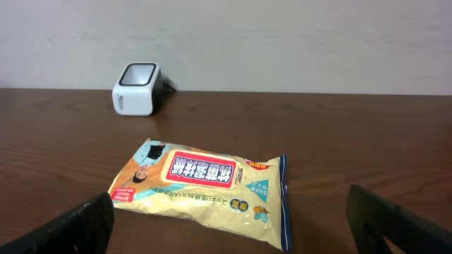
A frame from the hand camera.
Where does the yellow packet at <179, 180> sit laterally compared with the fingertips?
Left by 0.053 meters
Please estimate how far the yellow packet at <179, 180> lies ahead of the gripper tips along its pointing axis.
0.148 meters
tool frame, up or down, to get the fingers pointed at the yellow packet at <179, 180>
Down
